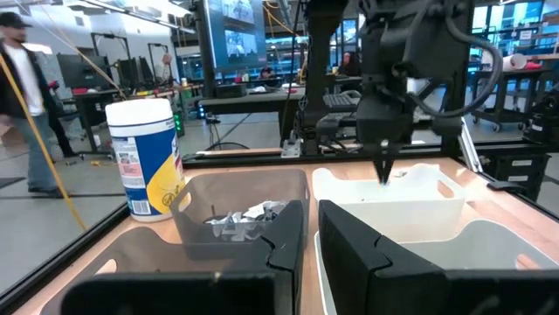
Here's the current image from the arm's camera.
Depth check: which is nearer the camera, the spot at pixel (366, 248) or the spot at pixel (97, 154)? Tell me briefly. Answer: Pretty sure it's the spot at pixel (366, 248).
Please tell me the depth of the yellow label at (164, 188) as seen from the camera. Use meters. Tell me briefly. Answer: Approximately 0.50 m.
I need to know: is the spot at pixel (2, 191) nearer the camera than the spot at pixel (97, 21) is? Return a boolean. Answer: True
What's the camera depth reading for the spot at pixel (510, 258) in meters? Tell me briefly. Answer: Depth: 0.27 m.
